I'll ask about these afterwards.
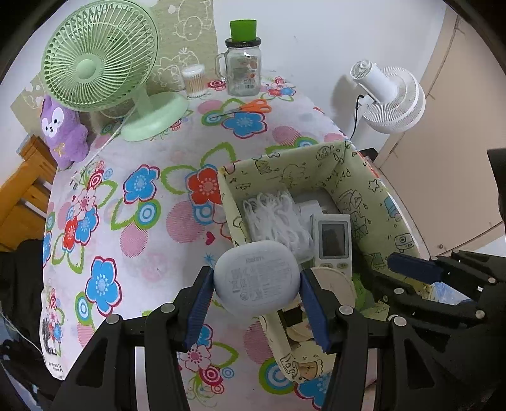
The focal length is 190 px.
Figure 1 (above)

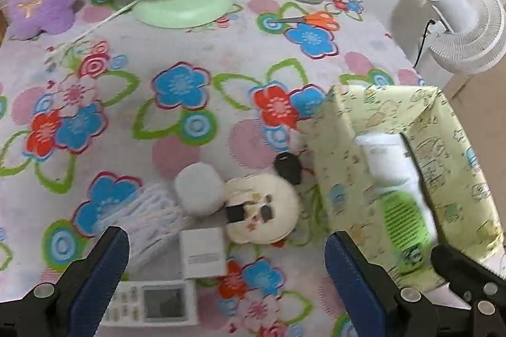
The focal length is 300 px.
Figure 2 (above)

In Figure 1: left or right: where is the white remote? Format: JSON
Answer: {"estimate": "right"}
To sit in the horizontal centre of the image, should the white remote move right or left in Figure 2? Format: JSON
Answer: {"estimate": "right"}
